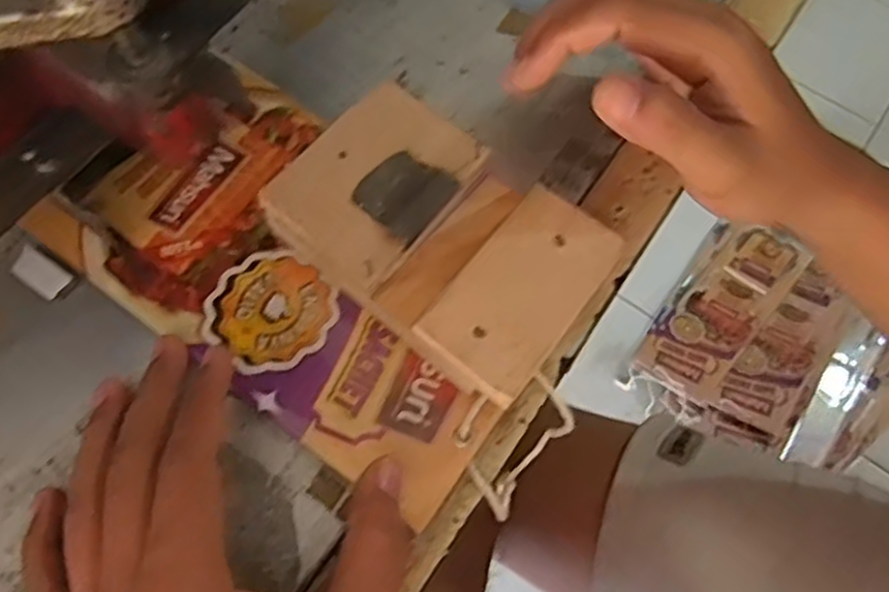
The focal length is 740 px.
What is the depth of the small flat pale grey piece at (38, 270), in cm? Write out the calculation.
Opposite edges: (17, 257), (63, 292)
Real size ≈ 2.5 cm
Size in the image = √((63 − 17)² + (292 − 257)²) = 58 px
Depth = focal length × real size / size in the image = 740 × 2.5 / 58 = 31.9 cm
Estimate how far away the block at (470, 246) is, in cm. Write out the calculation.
Opposite edges: (315, 140), (567, 334)
Real size ≈ 13.1 cm
Size in the image = √((567 − 315)² + (334 − 140)²) = 318 px
Depth = focal length × real size / size in the image = 740 × 13.1 / 318 = 30.5 cm
